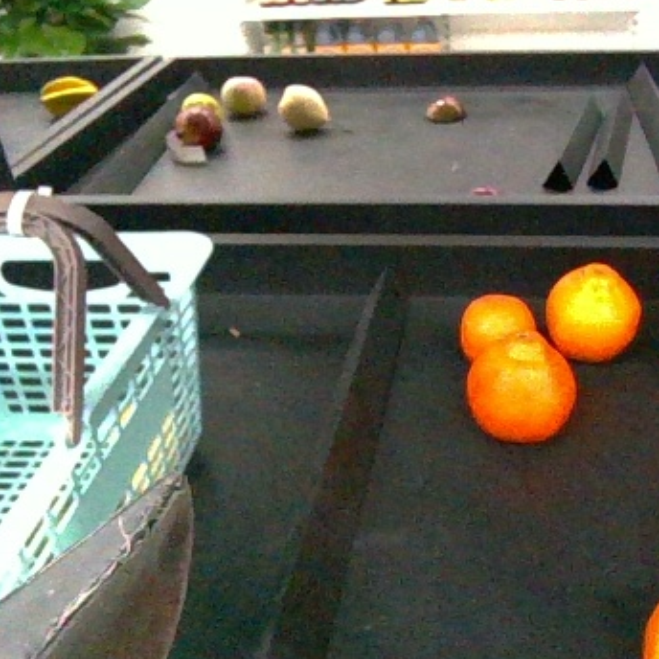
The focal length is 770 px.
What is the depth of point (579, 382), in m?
0.77
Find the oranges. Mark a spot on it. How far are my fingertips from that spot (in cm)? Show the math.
Where the fingertips would meet: pixel (501, 506), depth ≈ 10.0 cm
Oranges: pixel (596, 311), depth ≈ 76.7 cm
Ahead = object depth − fingertip depth = 76.7 − 10.0 = 66.7 cm
Right of the fingertips ≈ 14.8 cm
Down from the fingertips ≈ -4.6 cm
Distance = √(ahead² + right² + down²) = √(66.7² + 14.8² + (-4.6)²) = 68.5 cm
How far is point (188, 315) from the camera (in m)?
0.64
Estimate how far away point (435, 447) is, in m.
0.70
